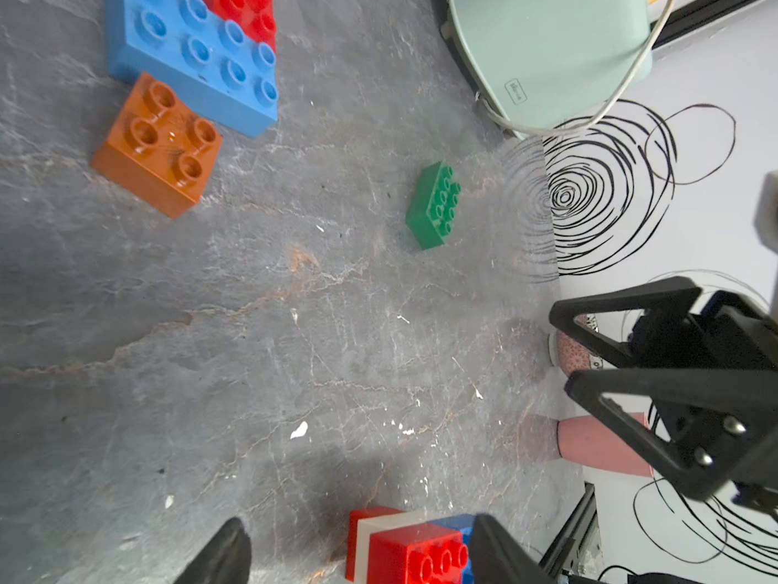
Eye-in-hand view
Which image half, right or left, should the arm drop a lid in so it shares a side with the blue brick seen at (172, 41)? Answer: left
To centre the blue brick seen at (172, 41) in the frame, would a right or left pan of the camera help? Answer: left
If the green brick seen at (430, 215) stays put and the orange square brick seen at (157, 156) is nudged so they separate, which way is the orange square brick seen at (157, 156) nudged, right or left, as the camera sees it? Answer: left
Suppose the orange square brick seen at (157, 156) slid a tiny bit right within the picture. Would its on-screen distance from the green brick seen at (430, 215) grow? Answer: no
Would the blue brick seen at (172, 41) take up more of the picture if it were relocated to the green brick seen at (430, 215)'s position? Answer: no
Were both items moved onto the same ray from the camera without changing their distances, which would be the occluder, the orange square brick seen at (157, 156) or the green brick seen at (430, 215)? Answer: the orange square brick
